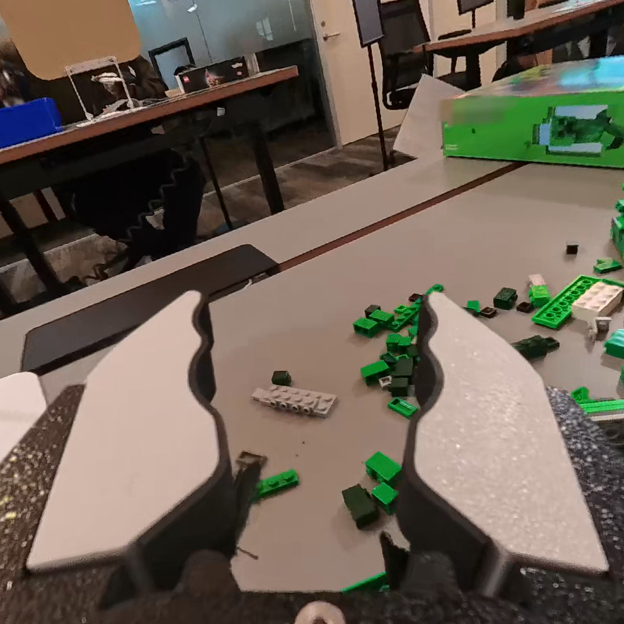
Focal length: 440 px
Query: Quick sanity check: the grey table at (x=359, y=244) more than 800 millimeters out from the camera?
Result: no
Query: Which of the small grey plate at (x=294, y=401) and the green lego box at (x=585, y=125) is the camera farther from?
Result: The green lego box, it's more distant.
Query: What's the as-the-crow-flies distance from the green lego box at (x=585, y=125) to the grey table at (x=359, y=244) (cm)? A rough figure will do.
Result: Looks like 28 centimeters.
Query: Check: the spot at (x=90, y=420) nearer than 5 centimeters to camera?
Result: no
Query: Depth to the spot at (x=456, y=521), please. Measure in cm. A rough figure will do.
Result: 6 centimeters from the camera.
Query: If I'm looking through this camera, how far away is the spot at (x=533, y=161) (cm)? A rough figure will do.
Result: About 55 centimeters from the camera.
